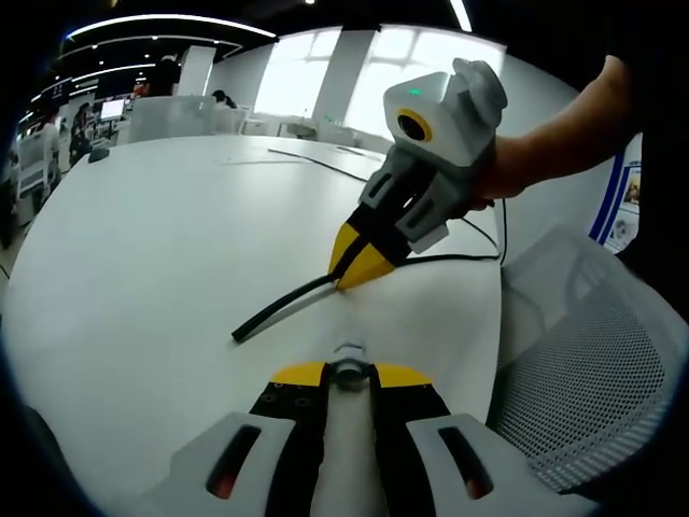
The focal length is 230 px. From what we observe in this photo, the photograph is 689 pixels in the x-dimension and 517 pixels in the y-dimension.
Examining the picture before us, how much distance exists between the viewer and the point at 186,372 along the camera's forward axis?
0.304 ft

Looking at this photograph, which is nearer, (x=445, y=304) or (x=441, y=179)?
(x=441, y=179)

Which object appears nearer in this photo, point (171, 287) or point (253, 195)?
point (171, 287)

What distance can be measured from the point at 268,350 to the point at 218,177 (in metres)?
0.357

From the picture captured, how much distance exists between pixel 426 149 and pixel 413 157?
1.17 inches

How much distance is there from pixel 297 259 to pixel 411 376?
0.514 ft

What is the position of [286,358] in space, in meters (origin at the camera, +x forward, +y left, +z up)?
(0.127, 0.038, -0.060)

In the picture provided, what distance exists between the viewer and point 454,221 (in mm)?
565

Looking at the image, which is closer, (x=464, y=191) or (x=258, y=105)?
(x=464, y=191)

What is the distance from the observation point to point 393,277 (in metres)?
0.240

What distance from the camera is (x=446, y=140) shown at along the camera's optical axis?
118 mm

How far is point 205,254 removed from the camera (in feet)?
0.581

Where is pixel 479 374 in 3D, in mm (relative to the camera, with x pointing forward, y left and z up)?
(151, -111, -96)

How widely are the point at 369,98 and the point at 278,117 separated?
1933mm

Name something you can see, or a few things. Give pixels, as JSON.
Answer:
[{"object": "cable", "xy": [277, 304]}]

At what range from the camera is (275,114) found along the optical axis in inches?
140.71

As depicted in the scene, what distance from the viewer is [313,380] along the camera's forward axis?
9.0 centimetres

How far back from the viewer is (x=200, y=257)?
172mm
